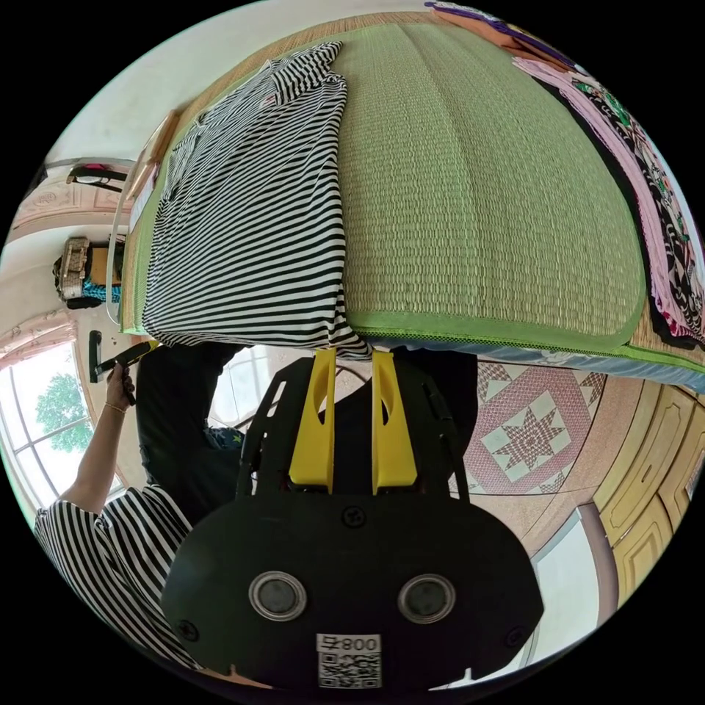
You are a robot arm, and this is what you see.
<question>Please verify whether the lens is less than 50 centimeters from pixel (207,268).</question>
<answer>Yes.</answer>
<question>Pixel (205,217) and pixel (438,271): which is further from the camera?</question>
<answer>pixel (205,217)</answer>
<question>I'd like the distance from the camera to pixel (337,274). Give it in centimetres. A rough figure will do. Leave out the unit.</question>
<answer>17</answer>
<question>Order pixel (385,197) and pixel (264,504) by distance to the camera: which is closest?</question>
<answer>pixel (264,504)</answer>
